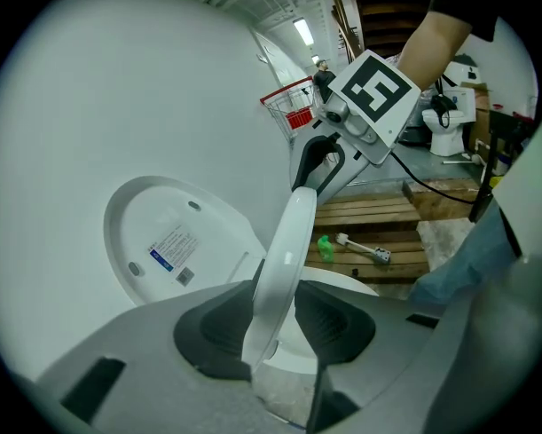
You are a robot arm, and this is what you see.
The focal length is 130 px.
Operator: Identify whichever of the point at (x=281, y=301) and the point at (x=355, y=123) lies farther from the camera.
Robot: The point at (x=355, y=123).
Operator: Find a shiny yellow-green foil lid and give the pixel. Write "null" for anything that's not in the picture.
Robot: null
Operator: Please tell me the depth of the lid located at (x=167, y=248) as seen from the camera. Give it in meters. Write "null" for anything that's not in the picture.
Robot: 0.334m.
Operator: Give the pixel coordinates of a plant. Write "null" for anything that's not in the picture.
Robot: null
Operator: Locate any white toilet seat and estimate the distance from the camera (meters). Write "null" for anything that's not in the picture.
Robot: (x=286, y=248), 0.096m
